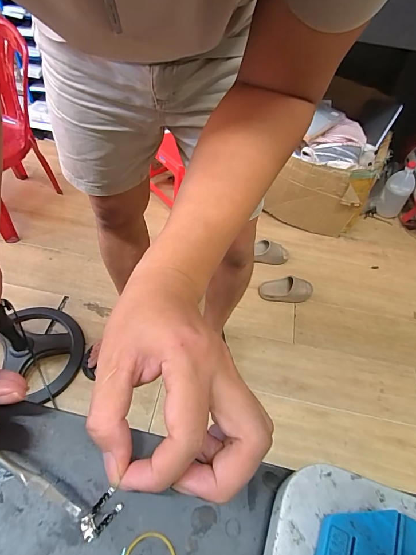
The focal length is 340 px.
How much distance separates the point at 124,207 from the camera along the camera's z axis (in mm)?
743

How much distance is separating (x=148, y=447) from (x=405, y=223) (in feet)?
5.241

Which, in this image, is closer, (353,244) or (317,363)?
(317,363)

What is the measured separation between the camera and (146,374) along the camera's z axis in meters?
0.203

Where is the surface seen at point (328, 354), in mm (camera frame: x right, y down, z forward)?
(392, 249, 1116)

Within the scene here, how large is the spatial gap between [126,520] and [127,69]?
519 millimetres

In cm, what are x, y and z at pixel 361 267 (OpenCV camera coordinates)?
(60.6, -4.2, 134.7)

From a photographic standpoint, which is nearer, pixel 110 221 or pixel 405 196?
pixel 110 221

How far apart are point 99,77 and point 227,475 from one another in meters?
0.531

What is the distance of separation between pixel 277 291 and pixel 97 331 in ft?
2.081

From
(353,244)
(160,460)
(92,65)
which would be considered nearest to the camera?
(160,460)

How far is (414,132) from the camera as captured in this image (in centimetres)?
148.4

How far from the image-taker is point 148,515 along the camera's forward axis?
0.605 ft

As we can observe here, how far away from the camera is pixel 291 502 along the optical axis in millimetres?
173

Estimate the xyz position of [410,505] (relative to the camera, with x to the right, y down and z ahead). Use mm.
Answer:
(103, 116, 175)

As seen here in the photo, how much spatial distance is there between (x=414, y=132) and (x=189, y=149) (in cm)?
136.0

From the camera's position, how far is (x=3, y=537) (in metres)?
0.173

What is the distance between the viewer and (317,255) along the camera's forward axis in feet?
4.494

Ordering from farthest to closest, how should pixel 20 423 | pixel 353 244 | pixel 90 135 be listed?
pixel 353 244 > pixel 90 135 > pixel 20 423

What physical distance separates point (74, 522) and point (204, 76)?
1.677 ft

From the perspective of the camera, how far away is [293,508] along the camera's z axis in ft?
0.561

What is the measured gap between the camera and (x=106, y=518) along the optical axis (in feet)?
0.594
